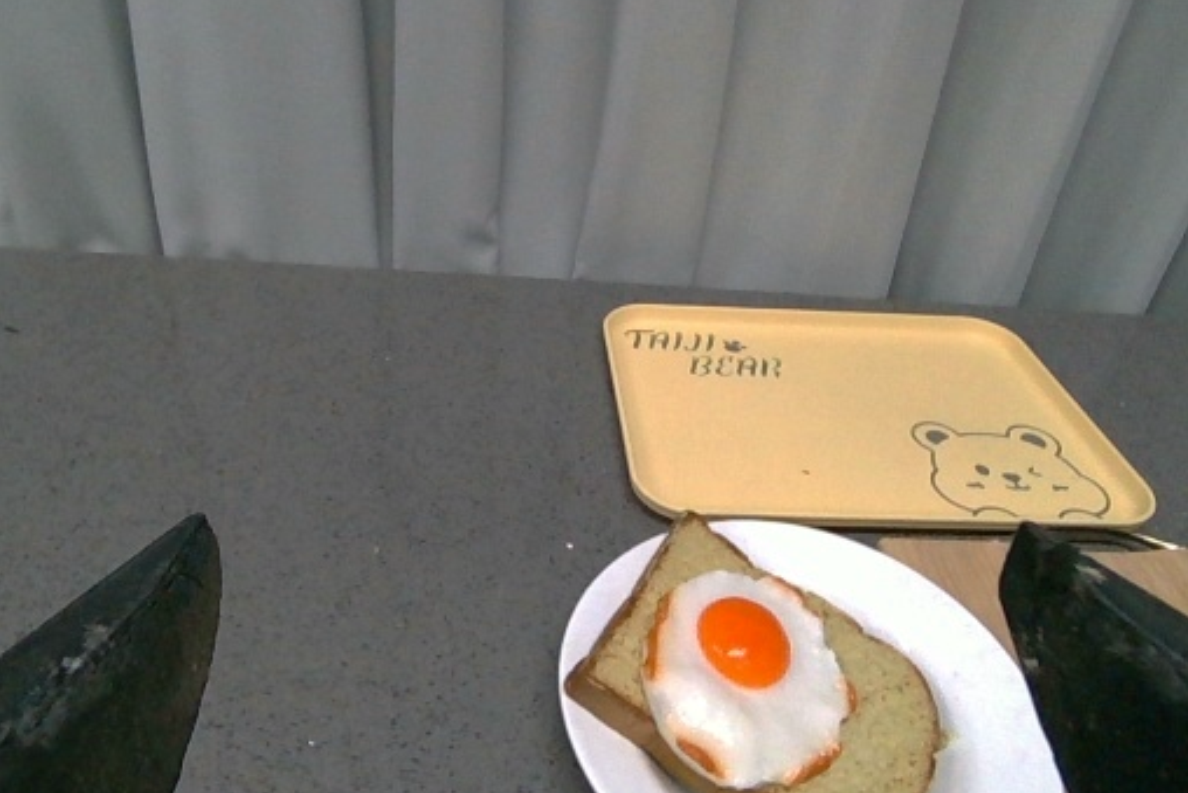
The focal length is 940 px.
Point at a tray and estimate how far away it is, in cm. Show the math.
Location: (824, 417)
Edge pixels: (617, 409), (1098, 428)
Size in the image = √((1098 - 617)² + (428 - 409)²) = 481 px
Physical size ≈ 31.5 cm
Depth = focal length × physical size / size in the image = 940 × 31.5 / 481 = 61.6 cm
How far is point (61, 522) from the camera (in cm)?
49.1
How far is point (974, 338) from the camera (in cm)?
70.2
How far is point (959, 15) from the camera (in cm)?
64.9
